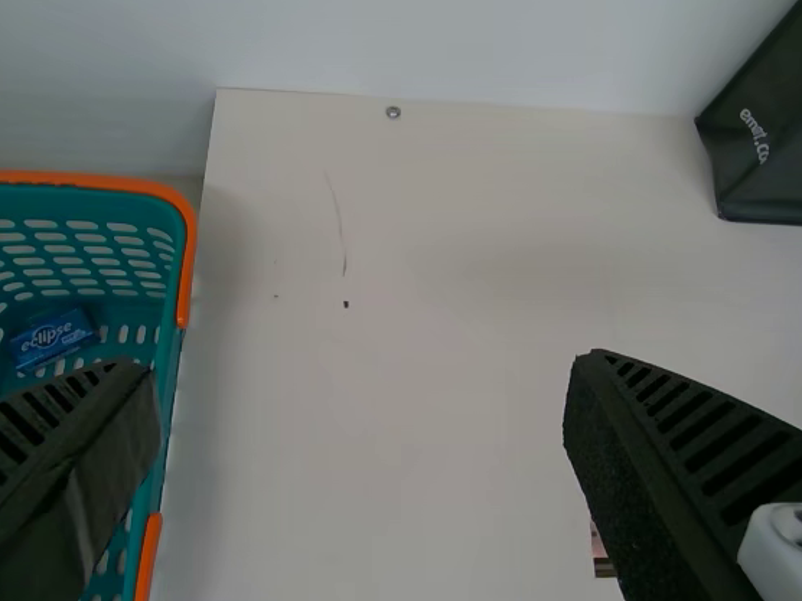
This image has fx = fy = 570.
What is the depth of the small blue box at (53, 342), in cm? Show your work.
Actual size ≈ 4.1 cm
Edge pixels: (43, 319), (59, 356)
Apparent size = sqrt((59 - 43)^2 + (356 - 319)^2) = 40 px
Depth = focal length * actual size / apparent size = 570 * 4.1 / 40 = 58.4 cm
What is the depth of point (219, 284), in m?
0.465
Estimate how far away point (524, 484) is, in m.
0.428
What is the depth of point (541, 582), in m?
0.403
